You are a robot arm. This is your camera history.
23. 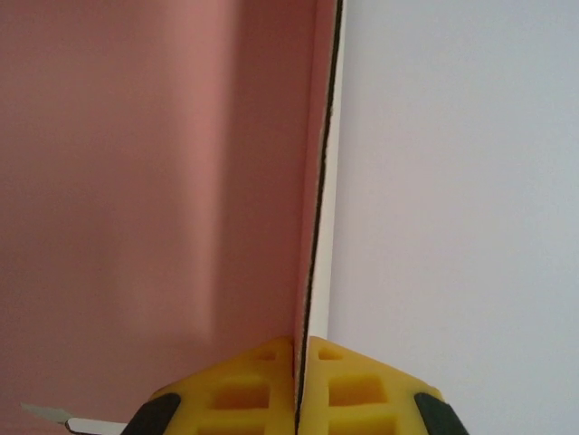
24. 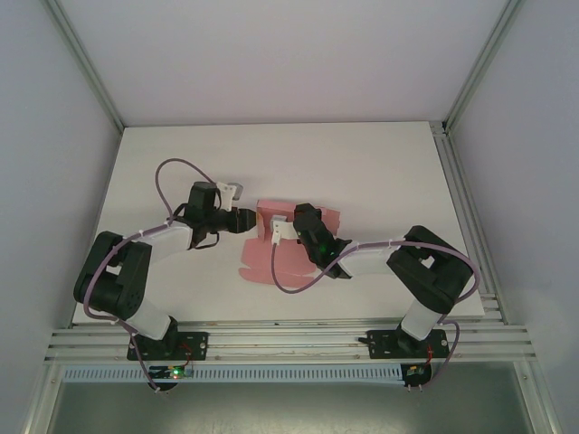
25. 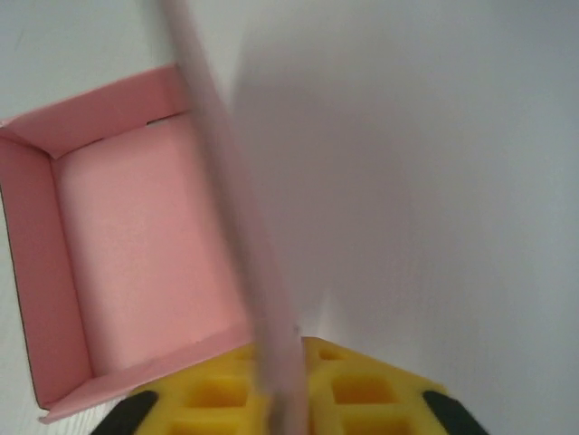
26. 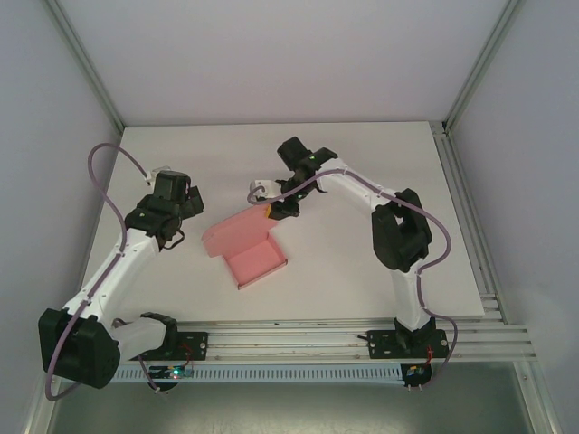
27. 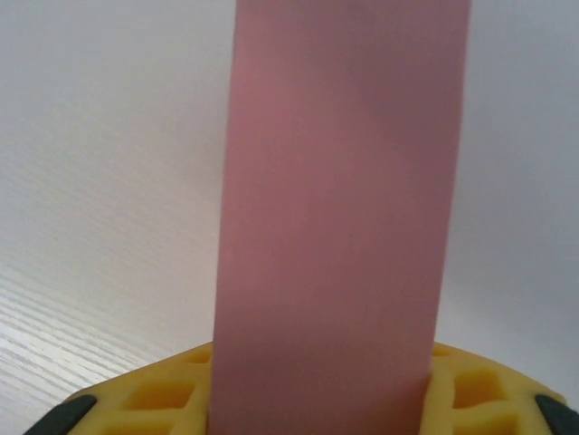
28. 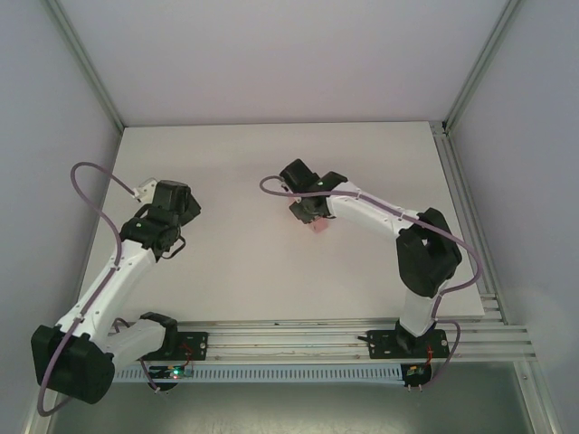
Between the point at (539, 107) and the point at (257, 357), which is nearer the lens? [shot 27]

the point at (257, 357)

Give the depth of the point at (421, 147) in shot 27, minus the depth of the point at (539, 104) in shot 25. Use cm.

-15.9 cm

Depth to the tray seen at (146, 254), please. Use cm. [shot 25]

approximately 20.2 cm

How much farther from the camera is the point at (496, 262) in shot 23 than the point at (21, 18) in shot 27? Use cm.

32.1 cm

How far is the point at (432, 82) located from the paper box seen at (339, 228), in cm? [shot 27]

approximately 3.0 cm

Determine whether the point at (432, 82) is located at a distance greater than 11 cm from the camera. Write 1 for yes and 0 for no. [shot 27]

0

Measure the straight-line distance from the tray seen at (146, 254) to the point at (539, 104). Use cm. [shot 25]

approximately 25.8 cm

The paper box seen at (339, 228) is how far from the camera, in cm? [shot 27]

approximately 6.2 cm

